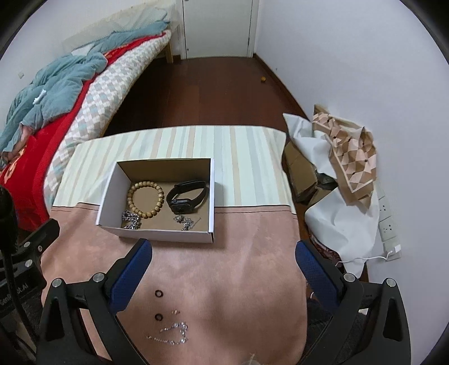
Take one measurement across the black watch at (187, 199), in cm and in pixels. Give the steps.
True size ≈ 5.5 cm
Endpoints: (184, 182), (190, 212)
Size in pixels = √((190 - 184)² + (212 - 182)²) = 31 px
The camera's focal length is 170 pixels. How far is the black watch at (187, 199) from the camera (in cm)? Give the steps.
Depth = focal length × true size / size in pixels = 170 × 5.5 / 31 = 30.2 cm
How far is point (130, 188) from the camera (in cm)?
30.9
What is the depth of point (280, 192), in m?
0.32
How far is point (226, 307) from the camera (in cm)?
22.4
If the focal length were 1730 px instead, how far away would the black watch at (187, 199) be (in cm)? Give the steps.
Depth = focal length × true size / size in pixels = 1730 × 5.5 / 31 = 306.9 cm
